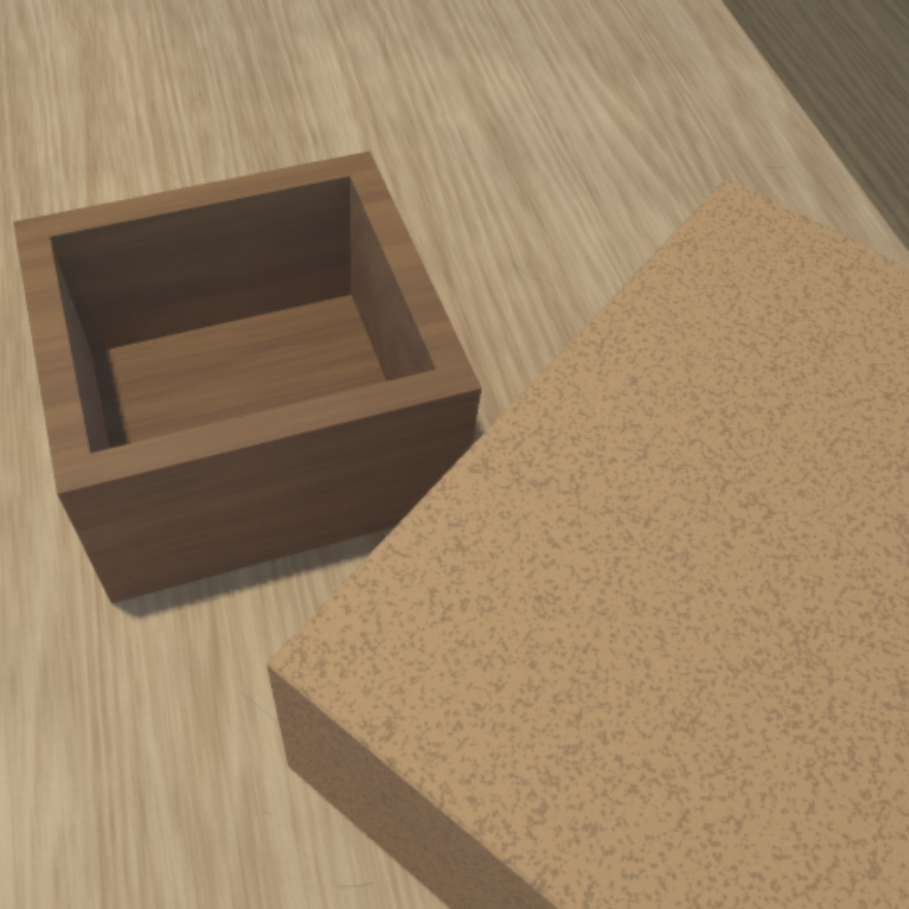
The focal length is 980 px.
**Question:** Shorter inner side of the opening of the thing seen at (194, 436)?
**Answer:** 3.0 in.

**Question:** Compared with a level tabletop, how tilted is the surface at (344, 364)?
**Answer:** 0 deg.

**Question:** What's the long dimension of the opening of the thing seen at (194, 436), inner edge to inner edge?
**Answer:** 3.4 in.

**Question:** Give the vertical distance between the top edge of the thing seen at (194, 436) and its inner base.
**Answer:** 2.0 in.

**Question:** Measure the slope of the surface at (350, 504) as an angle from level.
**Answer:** 90 deg.

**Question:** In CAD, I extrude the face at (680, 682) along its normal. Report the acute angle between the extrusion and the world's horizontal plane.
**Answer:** 90 deg.

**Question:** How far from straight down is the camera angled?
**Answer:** 34 deg.

